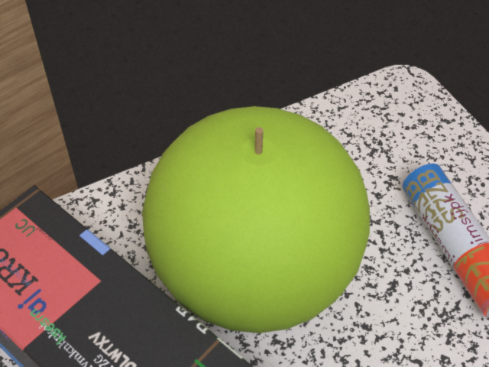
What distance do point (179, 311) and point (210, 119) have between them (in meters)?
0.066

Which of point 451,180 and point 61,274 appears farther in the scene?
point 451,180

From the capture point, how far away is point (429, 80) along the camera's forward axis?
1.188 feet

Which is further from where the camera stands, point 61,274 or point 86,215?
point 86,215

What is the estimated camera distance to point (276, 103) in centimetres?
128.8

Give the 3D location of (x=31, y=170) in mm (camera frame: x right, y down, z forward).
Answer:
(-171, -11, 587)

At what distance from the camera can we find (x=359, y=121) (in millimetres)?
345

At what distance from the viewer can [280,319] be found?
0.242 m

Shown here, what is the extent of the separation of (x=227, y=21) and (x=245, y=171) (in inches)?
48.46

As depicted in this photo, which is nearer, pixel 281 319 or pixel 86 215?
pixel 281 319

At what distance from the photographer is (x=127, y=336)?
23.8 cm

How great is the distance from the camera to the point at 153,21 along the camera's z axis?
1.419m

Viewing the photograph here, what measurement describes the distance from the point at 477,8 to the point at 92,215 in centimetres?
130.9

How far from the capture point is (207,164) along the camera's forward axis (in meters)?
0.235

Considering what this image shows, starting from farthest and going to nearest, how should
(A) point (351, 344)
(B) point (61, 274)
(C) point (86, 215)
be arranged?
(C) point (86, 215) > (A) point (351, 344) > (B) point (61, 274)

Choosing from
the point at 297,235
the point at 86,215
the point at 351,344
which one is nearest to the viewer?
the point at 297,235

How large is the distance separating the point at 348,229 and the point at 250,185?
0.036 metres

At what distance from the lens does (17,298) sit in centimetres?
24.6

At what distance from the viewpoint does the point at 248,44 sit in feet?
4.530

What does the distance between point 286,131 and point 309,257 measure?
0.043 meters

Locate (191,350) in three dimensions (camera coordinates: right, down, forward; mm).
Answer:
(-17, 54, 235)

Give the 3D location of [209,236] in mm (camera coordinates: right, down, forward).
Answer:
(-11, 17, 228)
